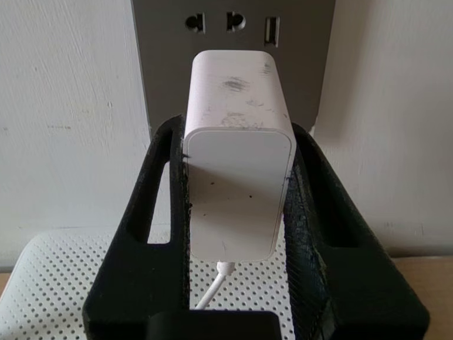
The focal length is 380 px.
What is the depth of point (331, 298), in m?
0.068
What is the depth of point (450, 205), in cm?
24.5
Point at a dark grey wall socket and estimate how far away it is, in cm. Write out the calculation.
Location: (249, 7)
Edge pixels: (139, 52), (328, 44)
Size in pixels = sqrt((328 - 139)^2 + (52 - 44)^2) = 189 px
Real size: about 8.1 cm
Distance from the camera = focal length * real size / size in pixels = 380 * 8.1 / 189 = 16.3 cm
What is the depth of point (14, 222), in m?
0.239
